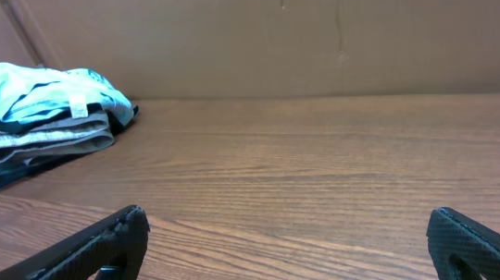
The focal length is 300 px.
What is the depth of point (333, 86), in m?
0.63
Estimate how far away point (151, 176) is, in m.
0.47
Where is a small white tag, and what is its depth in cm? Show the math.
Pixel: (79, 109)
Edge pixels: (76, 94), (79, 118)
Size in pixels = √((79 − 76)² + (118 − 94)²) = 24 px
True size ≈ 4.7 cm
Depth = focal length × true size ÷ size in pixels = 300 × 4.7 ÷ 24 = 58.8 cm
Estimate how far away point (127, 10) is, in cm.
68.4
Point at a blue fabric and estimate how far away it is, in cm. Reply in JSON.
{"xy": [33, 91], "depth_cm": 54.6}
